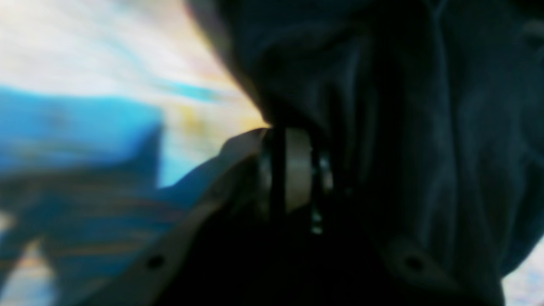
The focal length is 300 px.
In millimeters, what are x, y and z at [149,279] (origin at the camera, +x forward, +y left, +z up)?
(59, 23, -24)

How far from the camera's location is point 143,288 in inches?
2.22

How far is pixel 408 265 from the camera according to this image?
60 mm

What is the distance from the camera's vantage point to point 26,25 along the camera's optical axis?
3.15 inches

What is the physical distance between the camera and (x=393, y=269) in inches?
2.31

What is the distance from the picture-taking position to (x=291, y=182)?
0.09 metres

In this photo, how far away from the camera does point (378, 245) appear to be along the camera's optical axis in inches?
2.55

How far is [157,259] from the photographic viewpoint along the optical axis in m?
0.06

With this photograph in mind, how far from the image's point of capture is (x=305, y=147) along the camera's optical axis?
0.10 m

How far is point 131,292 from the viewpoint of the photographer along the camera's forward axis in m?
0.06
